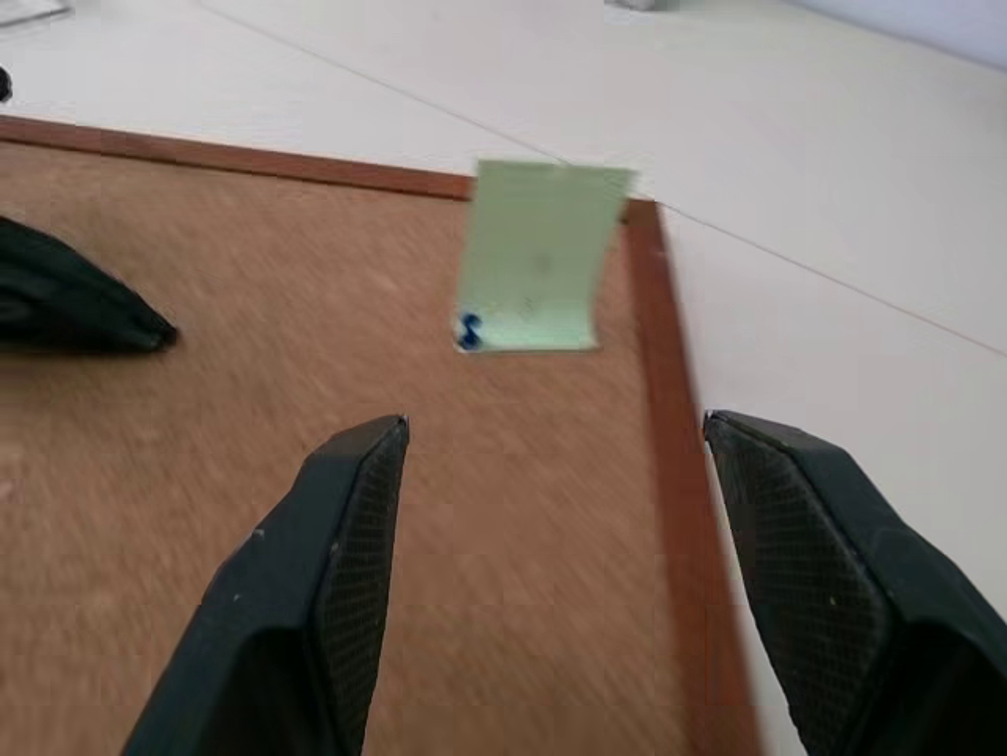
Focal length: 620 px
i need the depth for the green note
I need it in meters. Roughly is fine. Leave out the unit.

0.20

Does the green note fit in 0.031 m of space side to side?

No

